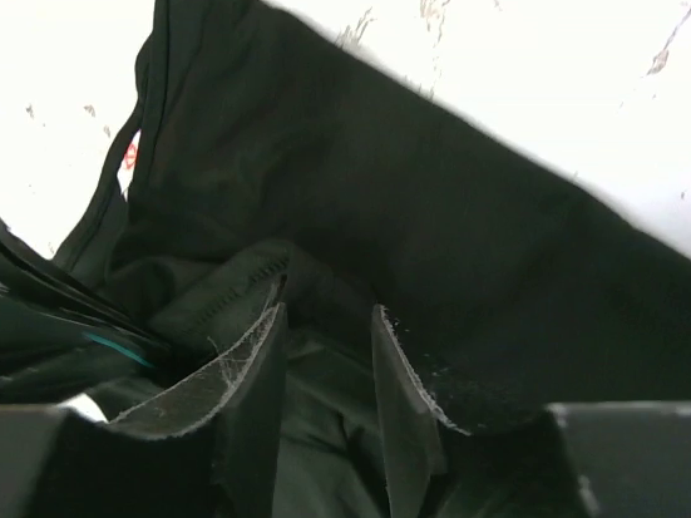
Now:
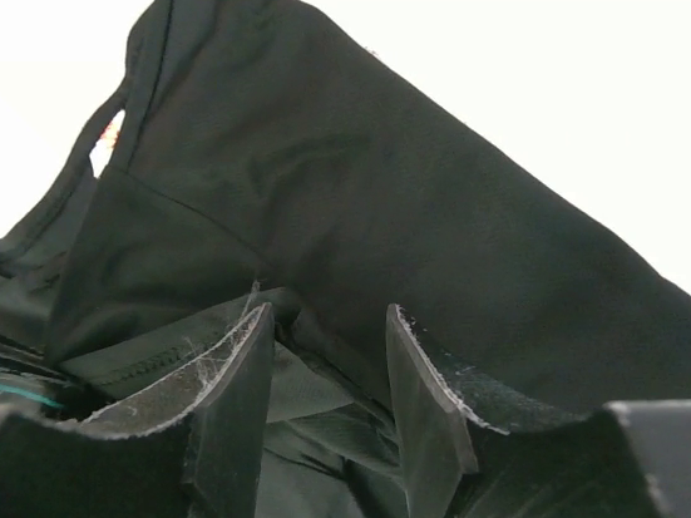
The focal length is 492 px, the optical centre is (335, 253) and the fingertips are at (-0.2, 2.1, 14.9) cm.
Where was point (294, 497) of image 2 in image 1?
[305, 477]
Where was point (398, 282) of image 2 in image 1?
[384, 259]
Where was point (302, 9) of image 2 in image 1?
[273, 14]
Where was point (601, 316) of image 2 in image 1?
[578, 277]
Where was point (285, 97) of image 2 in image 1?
[265, 97]
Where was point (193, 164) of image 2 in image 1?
[197, 171]
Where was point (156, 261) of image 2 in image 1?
[179, 261]
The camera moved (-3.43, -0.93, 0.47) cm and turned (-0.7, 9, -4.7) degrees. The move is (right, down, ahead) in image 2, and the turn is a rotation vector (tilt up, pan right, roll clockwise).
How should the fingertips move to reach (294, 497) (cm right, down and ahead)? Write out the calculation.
Match in image 1: (305, 477)
Lens distortion: small
With the camera's turn undone = (305, 477) rotated by (0.7, -9, 4.7) degrees = (208, 469)
Disparity in x = 208 − 294 = -86 px
Pixels from centre = 208 − 335 = -127 px
Depth = (focal length × move right − pixels from centre × move ahead) ÷ disparity = (492 × (-3.43) − (-127) × 0.47) ÷ (-86) = (-1687.56 − (-59.69)) ÷ (-86) = -1627.87 ÷ (-86) = 18.9 cm
Right of the camera = (x − centre x) × depth ÷ focal length = (294 − 335) × 18.9 ÷ 492 = -1.6 cm
Down from the camera = (y − centre y) × depth ÷ focal length = (497 − 253) × 18.9 ÷ 492 = 9.4 cm
From the fingertips = (right, down, depth) − fingertips = (-1.6, 9.4, 18.9) − (-0.2, 2.1, 14.9) = (-1.4, 7.3, 4.0) cm
Between the fingers? no
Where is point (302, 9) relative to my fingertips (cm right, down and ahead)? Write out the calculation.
Match in image 1: (273, 14)
Lens distortion: small
With the camera's turn undone = (273, 14) rotated by (0.7, -9, 4.7) degrees = (213, -8)
Disparity in x = 213 − 302 = -89 px
Pixels from centre = 213 − 335 = -122 px
Depth = (focal length × move right − pixels from centre × move ahead) ÷ disparity = (492 × (-3.43) − (-122) × 0.47) ÷ (-89) = (-1687.56 − (-57.34)) ÷ (-89) = -1630.22 ÷ (-89) = 18.3 cm
Right of the camera = (x − centre x) × depth ÷ focal length = (302 − 335) × 18.3 ÷ 492 = -1.2 cm
Down from the camera = (y − centre y) × depth ÷ focal length = (9 − 253) × 18.3 ÷ 492 = -9.1 cm
From the fingertips = (right, down, depth) − fingertips = (-1.2, -9.1, 18.3) − (-0.2, 2.1, 14.9) = (-1.0, -11.2, 3.4) cm
Between the fingers? no
